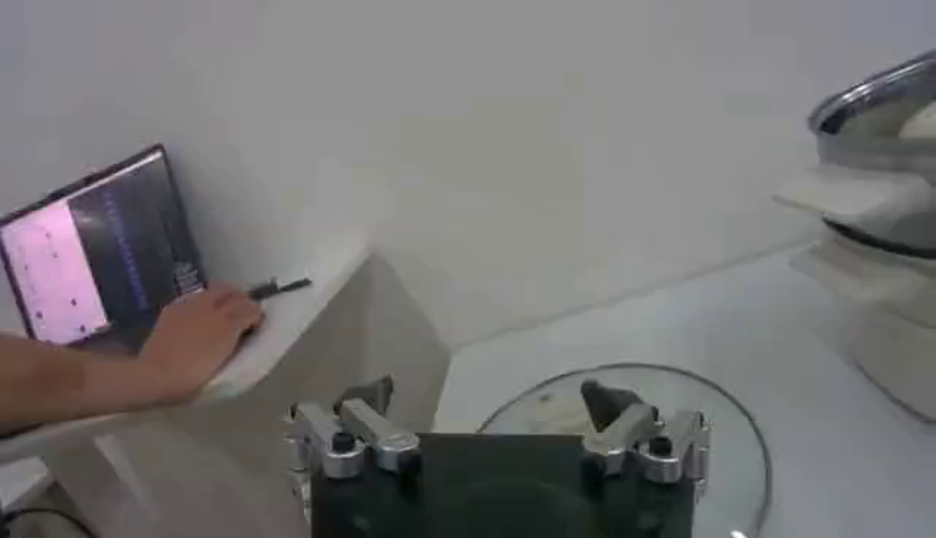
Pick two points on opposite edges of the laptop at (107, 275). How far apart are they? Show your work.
True size: about 27.6 cm
Opposite edges: (74, 181), (133, 346)
Size in pixels = sqrt((133 - 74)^2 + (346 - 181)^2) = 175 px
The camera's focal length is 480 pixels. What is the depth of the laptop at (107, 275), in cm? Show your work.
Distance = focal length * true size / size in pixels = 480 * 27.6 / 175 = 75.7 cm
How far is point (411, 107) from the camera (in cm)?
65.4
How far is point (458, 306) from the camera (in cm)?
74.6
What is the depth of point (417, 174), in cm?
68.5
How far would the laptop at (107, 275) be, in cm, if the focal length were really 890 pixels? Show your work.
Distance = focal length * true size / size in pixels = 890 * 27.6 / 175 = 140.4 cm
